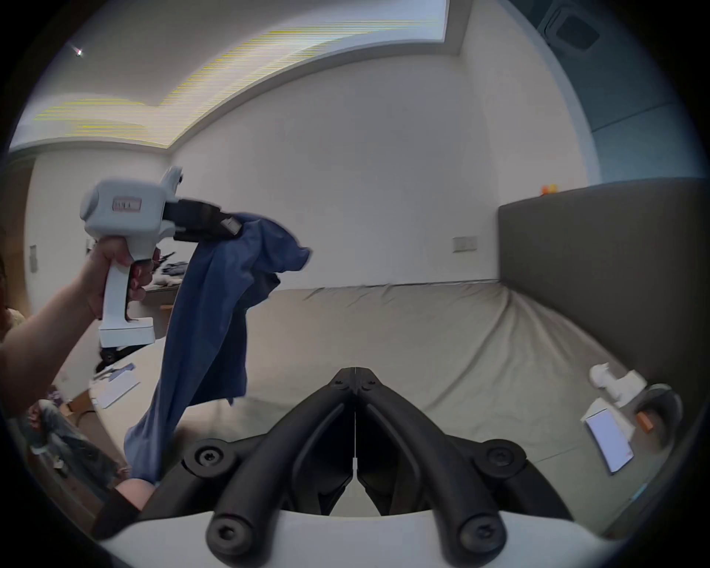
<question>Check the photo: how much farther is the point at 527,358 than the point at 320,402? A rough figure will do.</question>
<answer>The gap is 372 mm.</answer>
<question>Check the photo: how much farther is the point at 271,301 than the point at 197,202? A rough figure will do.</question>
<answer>The gap is 1194 mm.</answer>
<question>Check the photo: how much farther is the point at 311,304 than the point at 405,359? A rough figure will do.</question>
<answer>The gap is 644 mm.</answer>
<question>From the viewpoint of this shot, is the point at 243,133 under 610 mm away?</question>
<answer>No.</answer>
